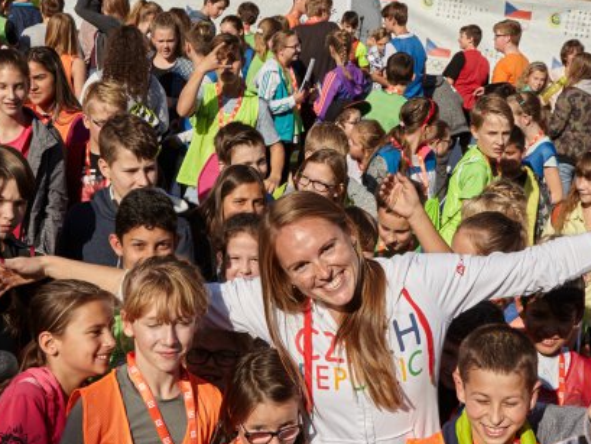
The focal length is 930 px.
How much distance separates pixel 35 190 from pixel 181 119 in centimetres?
249

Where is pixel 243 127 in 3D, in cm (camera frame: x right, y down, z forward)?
(-31, -55, 550)

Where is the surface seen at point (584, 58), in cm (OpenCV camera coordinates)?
(284, -160, 904)

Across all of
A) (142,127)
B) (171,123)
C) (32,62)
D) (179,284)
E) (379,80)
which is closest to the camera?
(179,284)

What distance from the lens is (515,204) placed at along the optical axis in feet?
16.3

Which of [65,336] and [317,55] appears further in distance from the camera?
[317,55]

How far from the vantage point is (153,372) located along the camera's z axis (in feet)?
9.84

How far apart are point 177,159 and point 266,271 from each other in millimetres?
4304

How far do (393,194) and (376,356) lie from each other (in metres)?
0.83

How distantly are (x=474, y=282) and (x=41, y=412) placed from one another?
4.82 feet

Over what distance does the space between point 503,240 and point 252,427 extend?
153cm

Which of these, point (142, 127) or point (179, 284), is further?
point (142, 127)

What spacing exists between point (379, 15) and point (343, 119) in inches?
286

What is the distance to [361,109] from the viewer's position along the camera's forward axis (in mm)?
7912

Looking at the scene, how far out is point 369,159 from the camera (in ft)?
20.9

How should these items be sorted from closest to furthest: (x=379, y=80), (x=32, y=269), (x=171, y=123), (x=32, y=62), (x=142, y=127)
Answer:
(x=32, y=269)
(x=142, y=127)
(x=32, y=62)
(x=171, y=123)
(x=379, y=80)

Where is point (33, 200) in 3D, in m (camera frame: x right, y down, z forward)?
(-1.45, -0.12, 5.22)

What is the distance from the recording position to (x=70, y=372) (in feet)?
10.5

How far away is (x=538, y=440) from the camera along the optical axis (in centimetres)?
342

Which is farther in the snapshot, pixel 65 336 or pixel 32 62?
pixel 32 62

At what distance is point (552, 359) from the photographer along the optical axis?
392cm

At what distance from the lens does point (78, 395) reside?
293 cm

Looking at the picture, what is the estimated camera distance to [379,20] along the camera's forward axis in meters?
14.2
